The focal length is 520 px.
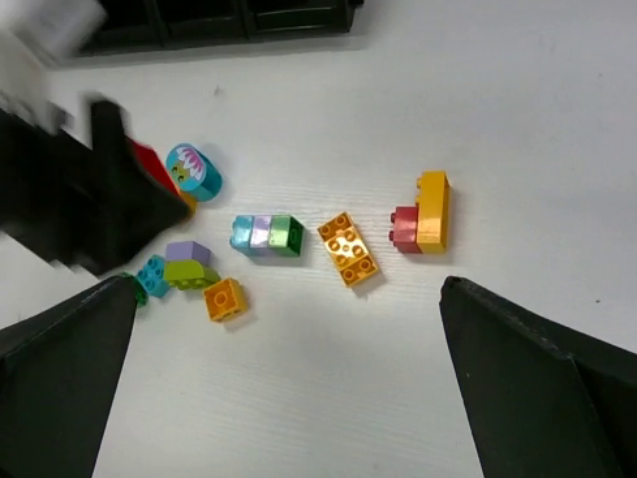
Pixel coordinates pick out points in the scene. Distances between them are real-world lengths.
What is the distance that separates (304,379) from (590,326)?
8.89 inches

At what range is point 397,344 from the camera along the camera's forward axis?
0.43m

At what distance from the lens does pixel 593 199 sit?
0.41 m

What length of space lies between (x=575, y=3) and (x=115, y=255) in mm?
449

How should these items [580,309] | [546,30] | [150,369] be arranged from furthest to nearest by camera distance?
[150,369]
[546,30]
[580,309]

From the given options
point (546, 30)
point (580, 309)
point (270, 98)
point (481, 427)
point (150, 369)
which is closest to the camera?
point (481, 427)

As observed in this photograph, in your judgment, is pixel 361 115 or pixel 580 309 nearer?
pixel 580 309

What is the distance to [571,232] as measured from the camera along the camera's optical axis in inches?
16.07

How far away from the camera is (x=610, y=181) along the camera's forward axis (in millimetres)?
409

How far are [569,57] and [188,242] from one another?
38.4cm

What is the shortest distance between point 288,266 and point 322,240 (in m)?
0.04

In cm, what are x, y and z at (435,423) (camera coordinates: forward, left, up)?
(40.1, -8.8, -14.0)

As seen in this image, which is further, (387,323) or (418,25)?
(418,25)

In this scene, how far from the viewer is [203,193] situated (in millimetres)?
527

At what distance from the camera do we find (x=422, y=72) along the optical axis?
1.633 ft

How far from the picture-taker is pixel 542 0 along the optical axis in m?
0.47

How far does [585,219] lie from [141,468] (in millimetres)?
441

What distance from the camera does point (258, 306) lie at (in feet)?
1.59

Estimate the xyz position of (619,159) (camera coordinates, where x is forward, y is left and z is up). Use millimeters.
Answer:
(412, -235, 63)

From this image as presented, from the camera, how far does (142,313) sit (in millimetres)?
528

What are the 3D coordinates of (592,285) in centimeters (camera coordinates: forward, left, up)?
(39.2, -20.2, -3.4)

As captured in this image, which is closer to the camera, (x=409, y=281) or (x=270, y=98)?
(x=409, y=281)

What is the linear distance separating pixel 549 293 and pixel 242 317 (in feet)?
0.86
